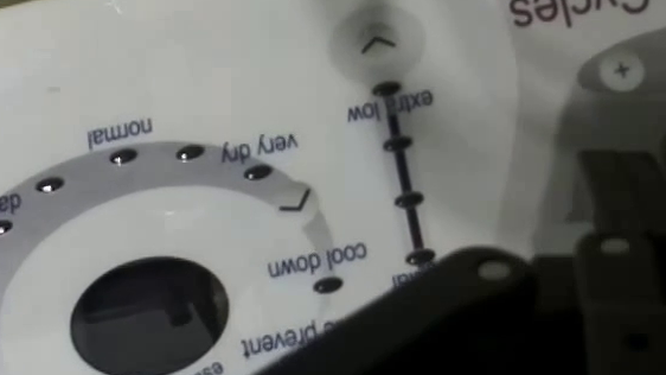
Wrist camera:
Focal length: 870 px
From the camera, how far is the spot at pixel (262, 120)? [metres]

I'd say 0.197 metres.

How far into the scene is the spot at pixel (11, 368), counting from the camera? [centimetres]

Around 20.4 centimetres.

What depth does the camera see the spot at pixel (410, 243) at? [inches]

Its depth is about 7.5 inches.

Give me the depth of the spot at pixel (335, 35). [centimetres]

Looks like 19.6 centimetres.

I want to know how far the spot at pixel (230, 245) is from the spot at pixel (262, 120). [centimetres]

2.8 centimetres or so.

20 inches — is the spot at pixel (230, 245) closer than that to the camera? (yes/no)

yes

